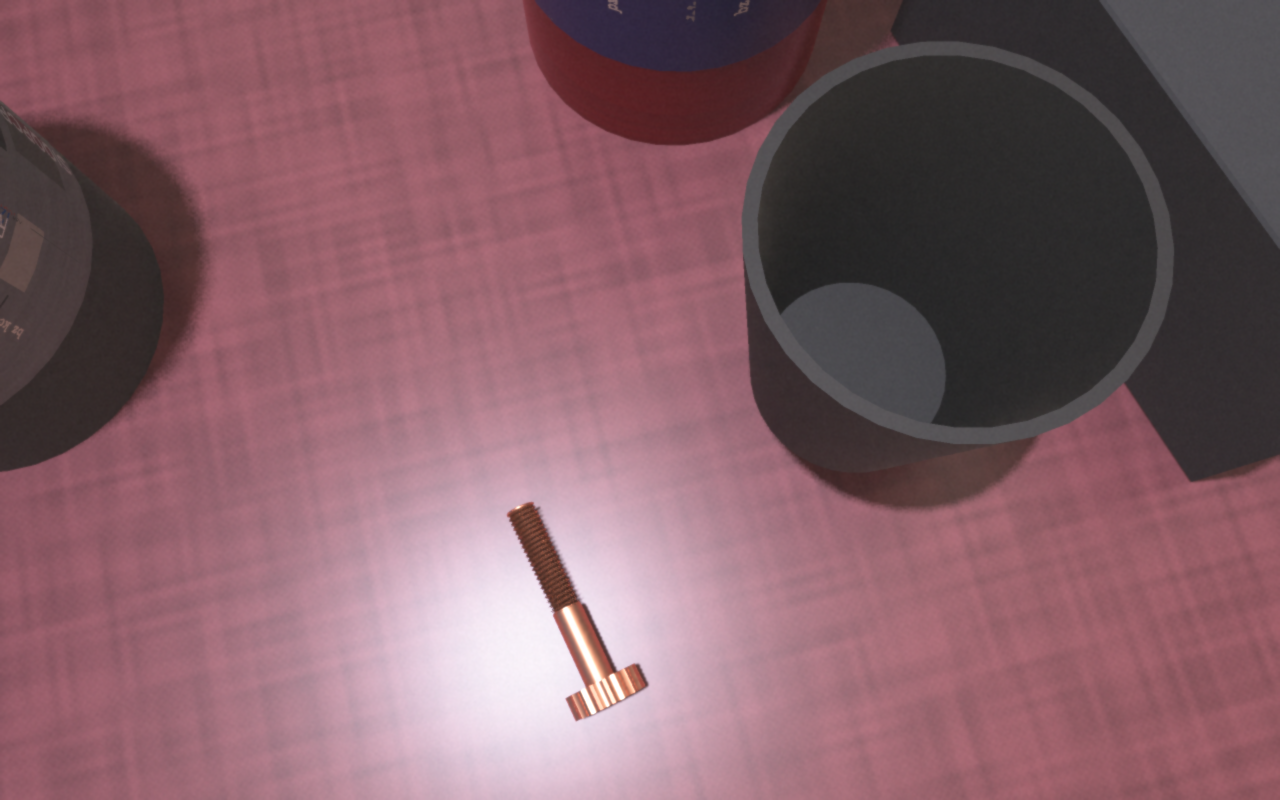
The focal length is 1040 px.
**What is the depth value of pixel column 651, row 9?**
~24.2 centimetres.

**Depth reading at the bolt near column 572, row 621?**
~26.0 centimetres.

**So which is further, the cup near column 946, row 257 or pixel column 1219, row 24?**
The cup near column 946, row 257.

**What's the distance to pixel column 1197, row 194 from the camera position?**
~22.7 centimetres.

**In this photo, does pixel column 249, row 264 lie less than 20 centimetres from the point the shot was taken from? Yes or no?**
No.

**I want to know how far pixel column 637, row 106 is from the camera.**
~28.7 centimetres.

**What's the distance between the bolt near column 572, row 621 and the cup near column 946, row 257?**
~13.1 centimetres.

**How much distance separates the camera from pixel column 1149, row 402?**
~28.2 centimetres.

